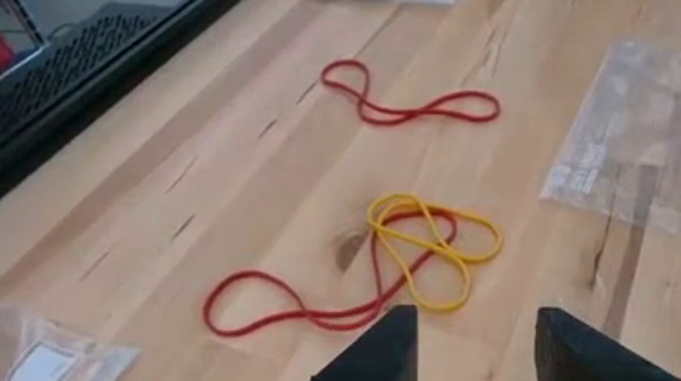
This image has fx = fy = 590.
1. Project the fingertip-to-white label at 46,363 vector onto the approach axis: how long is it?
13.5cm
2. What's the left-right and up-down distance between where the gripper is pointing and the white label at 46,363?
18.4cm left, then 9.1cm down
